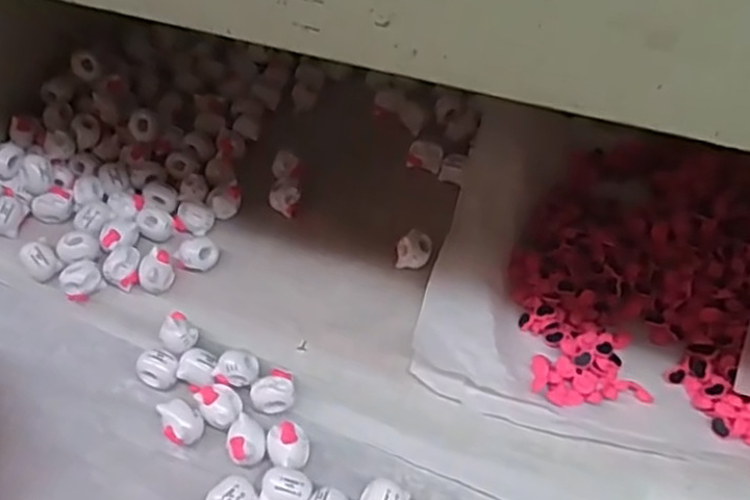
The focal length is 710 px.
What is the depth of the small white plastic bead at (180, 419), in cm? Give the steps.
Opposite edges: (174, 398), (189, 444)
True size ≈ 2.7 cm
Size in pixels = √((189 − 174)² + (444 − 398)²) = 48 px
Distance = focal length × true size / size in pixels = 710 × 2.7 / 48 = 39.9 cm
